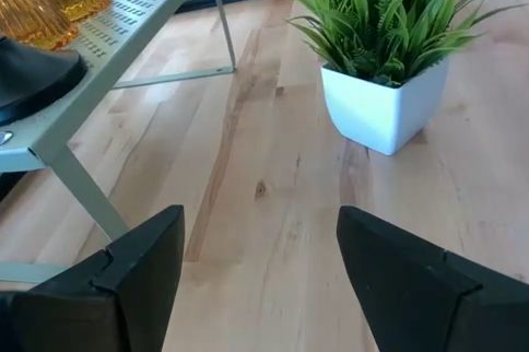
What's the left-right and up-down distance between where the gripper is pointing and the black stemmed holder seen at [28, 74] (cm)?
left by 11.0 centimeters, up by 3.5 centimeters

